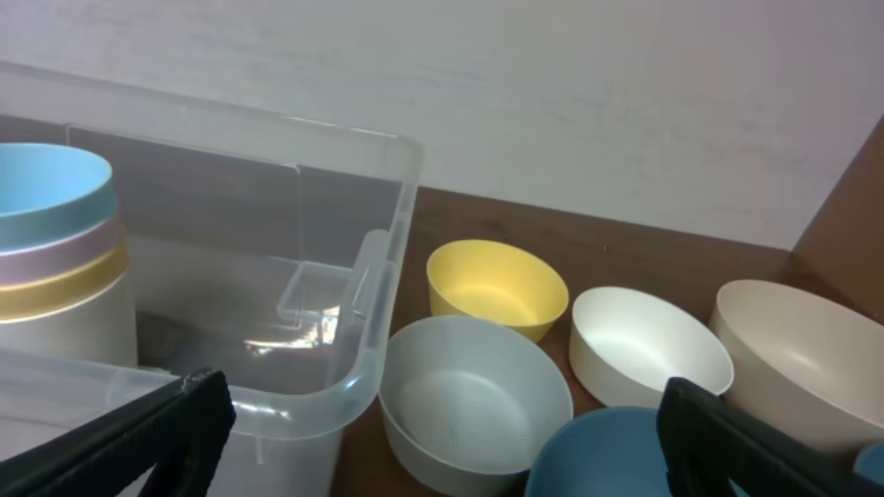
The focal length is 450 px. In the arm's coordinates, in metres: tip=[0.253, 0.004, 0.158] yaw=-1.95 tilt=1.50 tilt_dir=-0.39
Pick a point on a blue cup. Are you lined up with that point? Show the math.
Blue cup: at (57, 188)
Spot straight below the gripper: below the picture
Offset right in the picture ≈ -0.184 m
Offset up in the picture ≈ 0.134 m
Picture right, in the arm's axes = (cos(yaw), sin(yaw)) = (cos(-1.95), sin(-1.95)) = (-0.370, -0.929)
Picture up, in the arm's axes = (-sin(yaw), cos(yaw)) = (0.929, -0.370)
Move = offset right × picture right + offset up × picture up = -0.184 × (-0.370, -0.929) + 0.134 × (0.929, -0.370) = (0.193, 0.121) m
Goal = tip + move = (0.253, 0.004) + (0.193, 0.121) = (0.446, 0.125) m
Length of the move = √(0.193² + 0.121²) = 0.228 m
Lined up (within 0.02 m)? 0.228 ≥ 0.02, so no
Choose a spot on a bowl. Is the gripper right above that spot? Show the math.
Bowl: at (477, 406)
Spot straight below the gripper: below the picture
Offset right in the picture ≈ 0.047 m
Offset up in the picture ≈ 0.148 m
Picture right, in the arm's axes = (cos(yaw), sin(yaw)) = (cos(-1.95), sin(-1.95)) = (-0.370, -0.929)
Picture up, in the arm's axes = (-sin(yaw), cos(yaw)) = (0.929, -0.370)
Move = offset right × picture right + offset up × picture up = 0.047 × (-0.370, -0.929) + 0.148 × (0.929, -0.370) = (0.120, -0.098) m
Goal = tip + move = (0.253, 0.004) + (0.120, -0.098) = (0.373, -0.094) m
Length of the move = √(0.120² + (-0.098)²) = 0.155 m
Lined up (within 0.02 m)? 0.155 ≥ 0.02, so no
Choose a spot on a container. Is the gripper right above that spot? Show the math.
Container: at (642, 344)
Spot straight below the gripper: below the picture
Offset right in the picture ≈ 0.196 m
Offset up in the picture ≈ 0.231 m
Picture right, in the arm's axes = (cos(yaw), sin(yaw)) = (cos(-1.95), sin(-1.95)) = (-0.370, -0.929)
Picture up, in the arm's axes = (-sin(yaw), cos(yaw)) = (0.929, -0.370)
Move = offset right × picture right + offset up × picture up = 0.196 × (-0.370, -0.929) + 0.231 × (0.929, -0.370) = (0.142, -0.268) m
Goal = tip + move = (0.253, 0.004) + (0.142, -0.268) = (0.395, -0.264) m
Length of the move = √(0.142² + (-0.268)²) = 0.303 m
Lined up (within 0.02 m)? 0.303 ≥ 0.02, so no
